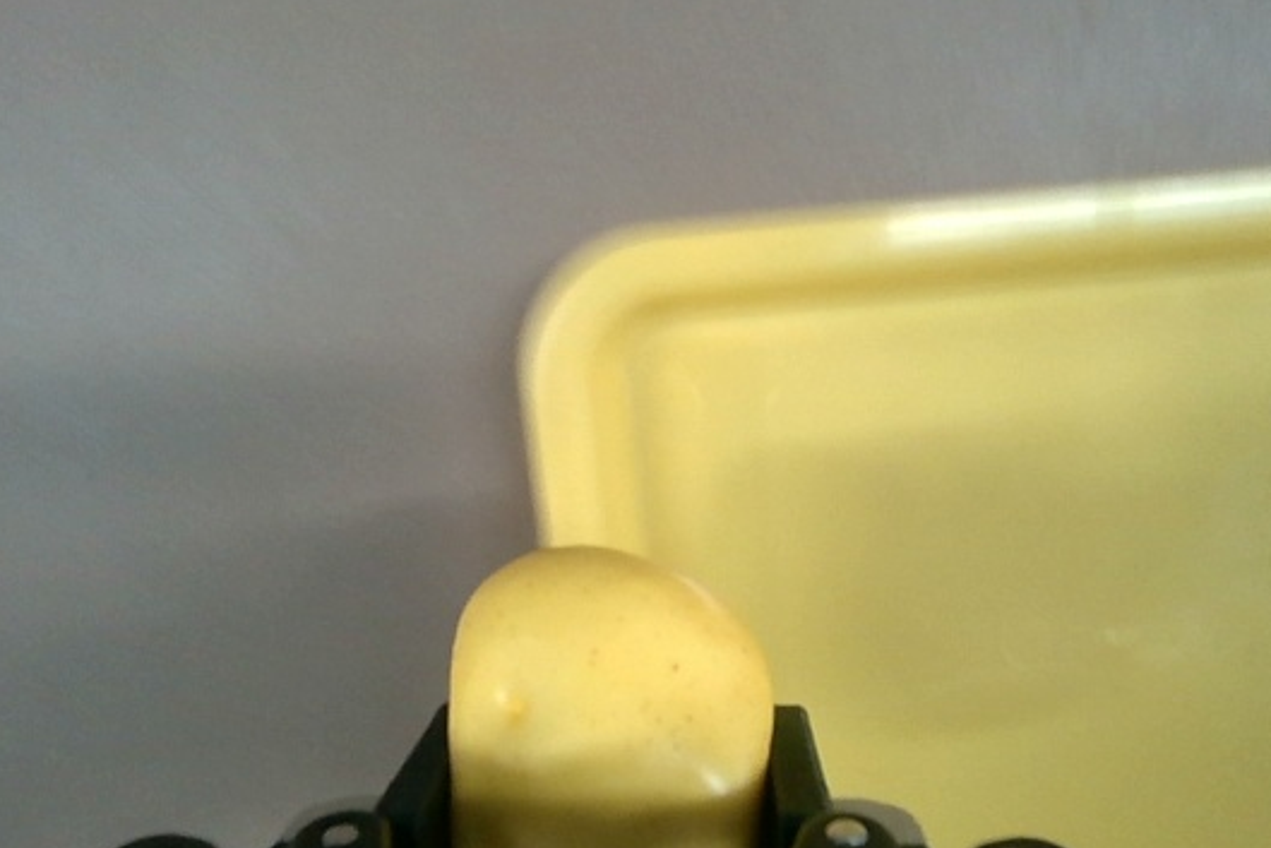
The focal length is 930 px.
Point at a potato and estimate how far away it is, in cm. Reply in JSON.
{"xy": [611, 697], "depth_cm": 13.4}
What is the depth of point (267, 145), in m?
0.259
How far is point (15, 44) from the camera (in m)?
0.254
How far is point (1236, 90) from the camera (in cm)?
25.4
